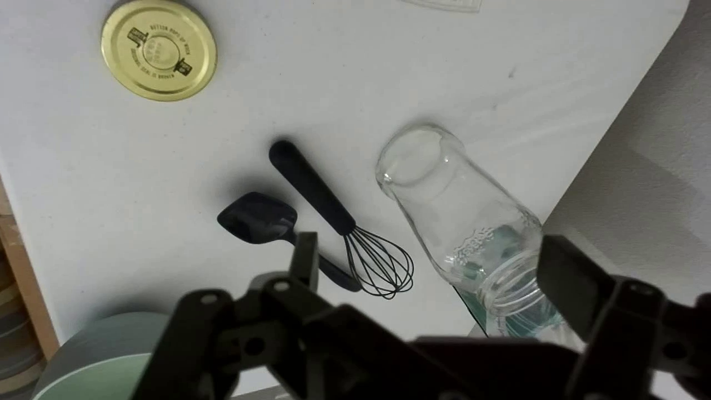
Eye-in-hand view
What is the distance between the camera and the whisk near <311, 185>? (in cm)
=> 36.3
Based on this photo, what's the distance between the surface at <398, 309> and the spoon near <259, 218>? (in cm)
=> 32.5
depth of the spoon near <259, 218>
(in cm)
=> 35.4
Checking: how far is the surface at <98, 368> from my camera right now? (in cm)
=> 42.0
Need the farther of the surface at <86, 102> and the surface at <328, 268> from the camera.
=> surface at <328, 268>
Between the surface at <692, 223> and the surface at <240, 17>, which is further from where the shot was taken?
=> surface at <692, 223>
